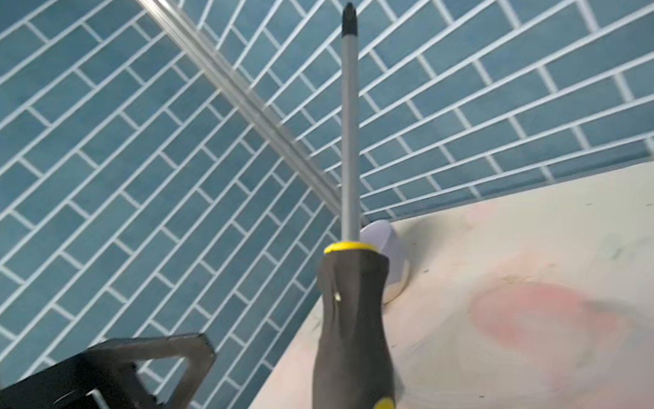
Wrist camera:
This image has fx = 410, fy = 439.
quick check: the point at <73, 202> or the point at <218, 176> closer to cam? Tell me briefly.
The point at <73, 202>.
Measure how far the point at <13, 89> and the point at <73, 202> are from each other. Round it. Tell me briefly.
Close to 17 centimeters.
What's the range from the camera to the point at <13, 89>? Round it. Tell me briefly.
Approximately 65 centimeters.
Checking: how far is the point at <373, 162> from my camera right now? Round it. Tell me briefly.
I'd say 74 centimeters.
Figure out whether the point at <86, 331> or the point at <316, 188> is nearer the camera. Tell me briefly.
Looks like the point at <86, 331>.
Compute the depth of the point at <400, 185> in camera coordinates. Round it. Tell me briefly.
Estimated at 74 centimeters.
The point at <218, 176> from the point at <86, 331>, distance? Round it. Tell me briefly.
The distance is about 32 centimeters.
